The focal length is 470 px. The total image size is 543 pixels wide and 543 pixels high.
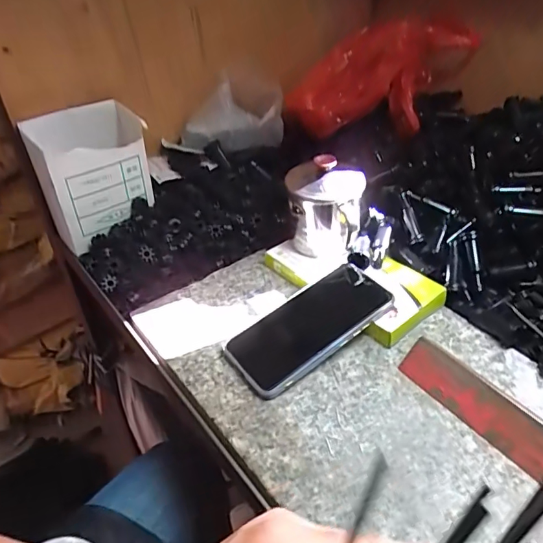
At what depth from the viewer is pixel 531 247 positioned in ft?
1.619

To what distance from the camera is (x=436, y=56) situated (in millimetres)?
694

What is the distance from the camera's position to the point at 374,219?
0.536 m

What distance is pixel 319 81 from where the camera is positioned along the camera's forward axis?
0.705m

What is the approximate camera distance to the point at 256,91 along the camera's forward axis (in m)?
0.811

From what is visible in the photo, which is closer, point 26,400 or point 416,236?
point 416,236

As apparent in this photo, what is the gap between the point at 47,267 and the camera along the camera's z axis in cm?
110.1

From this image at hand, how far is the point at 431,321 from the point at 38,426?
47.53 inches

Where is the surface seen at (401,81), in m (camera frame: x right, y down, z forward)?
(0.196, -0.288, 0.709)

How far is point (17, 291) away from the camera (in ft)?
3.663

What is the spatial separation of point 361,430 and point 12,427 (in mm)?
1215

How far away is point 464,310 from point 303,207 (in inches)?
7.73

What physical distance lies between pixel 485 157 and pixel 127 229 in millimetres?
460

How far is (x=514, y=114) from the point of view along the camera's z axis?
2.013ft

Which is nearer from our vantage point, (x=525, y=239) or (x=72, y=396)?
(x=525, y=239)

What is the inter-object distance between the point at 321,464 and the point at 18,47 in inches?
18.35

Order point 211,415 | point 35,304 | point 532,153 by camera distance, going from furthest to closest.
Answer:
point 35,304, point 532,153, point 211,415

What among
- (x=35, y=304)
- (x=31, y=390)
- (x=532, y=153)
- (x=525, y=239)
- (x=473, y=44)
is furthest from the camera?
(x=31, y=390)

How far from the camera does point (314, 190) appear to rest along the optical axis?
480mm

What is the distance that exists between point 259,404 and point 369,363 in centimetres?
10.9

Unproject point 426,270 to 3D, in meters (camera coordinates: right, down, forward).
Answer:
(0.165, -0.001, 0.501)

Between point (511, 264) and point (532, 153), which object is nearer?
point (511, 264)

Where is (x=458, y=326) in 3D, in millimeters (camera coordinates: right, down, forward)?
(185, 55, 465)
